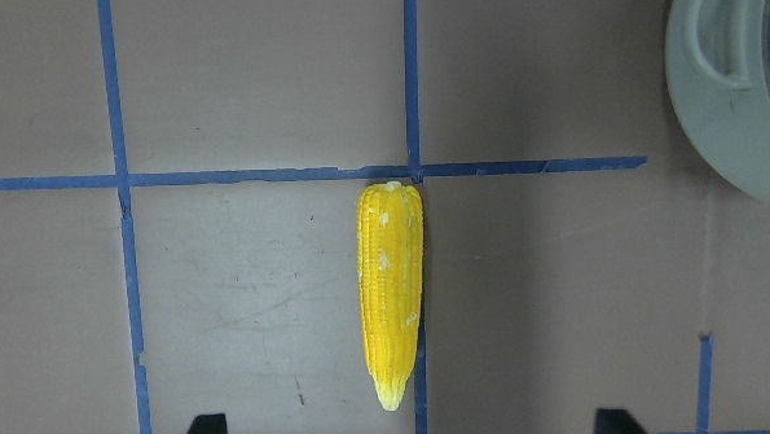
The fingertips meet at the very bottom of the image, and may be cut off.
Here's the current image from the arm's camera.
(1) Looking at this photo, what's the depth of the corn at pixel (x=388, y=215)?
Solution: ~17.1 inches
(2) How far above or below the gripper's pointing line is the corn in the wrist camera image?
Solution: up: 1.0 inches
